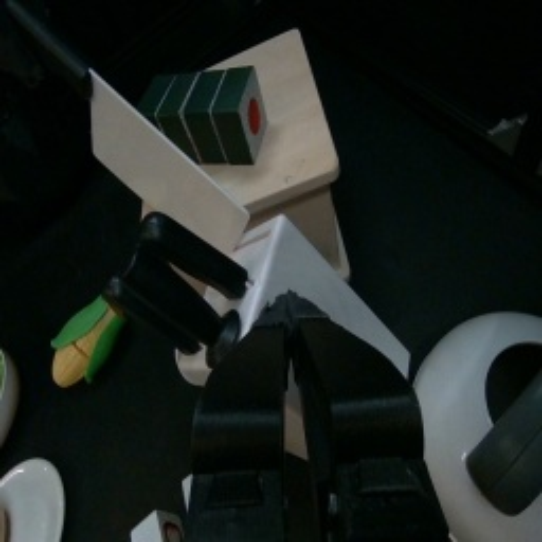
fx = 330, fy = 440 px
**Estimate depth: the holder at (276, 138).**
25.7 cm.

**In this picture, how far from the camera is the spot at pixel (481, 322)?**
21.5 cm.

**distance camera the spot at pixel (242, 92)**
22.7 cm.

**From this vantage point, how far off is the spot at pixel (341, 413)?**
7.3 cm.

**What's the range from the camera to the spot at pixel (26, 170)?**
46.5 cm.

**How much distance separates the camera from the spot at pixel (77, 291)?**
42.3 cm.

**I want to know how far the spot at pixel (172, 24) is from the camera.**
67.2 cm.

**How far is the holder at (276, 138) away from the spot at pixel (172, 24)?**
55.3 cm.

